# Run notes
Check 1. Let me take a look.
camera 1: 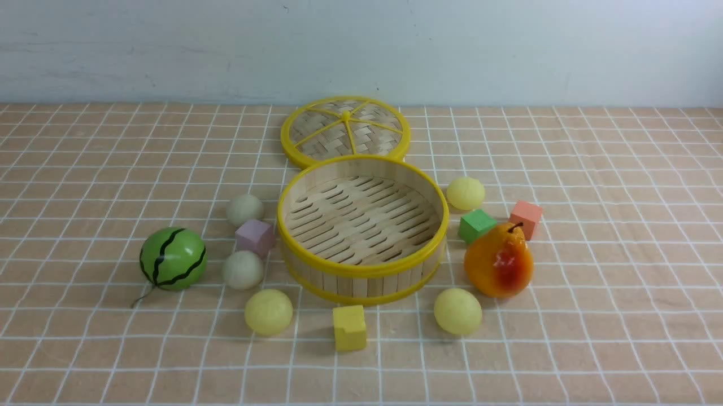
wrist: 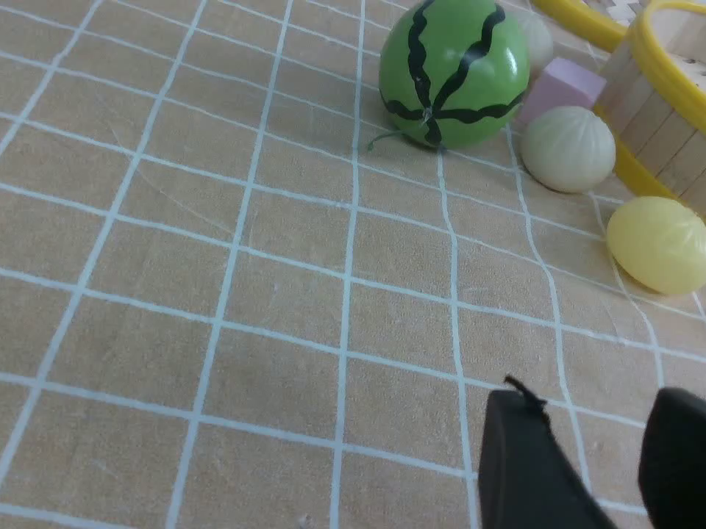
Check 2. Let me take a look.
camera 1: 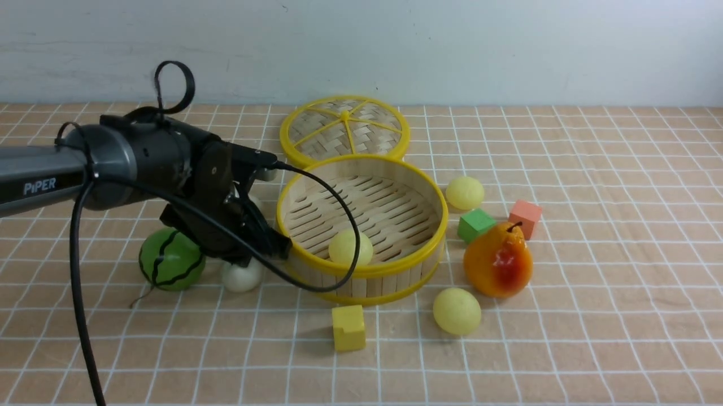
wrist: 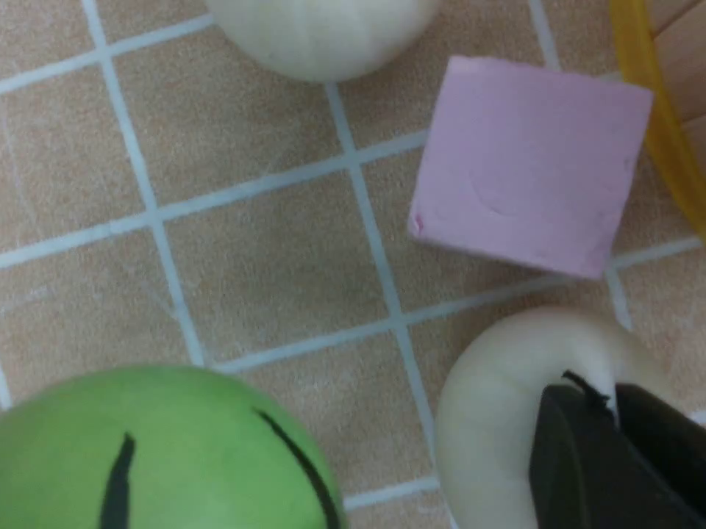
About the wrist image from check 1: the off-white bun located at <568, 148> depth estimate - 36.7 cm
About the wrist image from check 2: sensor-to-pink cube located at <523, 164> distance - 11.6 cm
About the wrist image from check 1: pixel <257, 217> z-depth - 27.9 cm
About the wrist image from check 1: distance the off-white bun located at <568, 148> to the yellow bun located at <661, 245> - 7.4 cm
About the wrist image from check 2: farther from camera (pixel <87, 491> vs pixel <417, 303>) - pixel <417, 303>
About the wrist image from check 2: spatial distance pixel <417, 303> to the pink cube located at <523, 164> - 4.8 cm
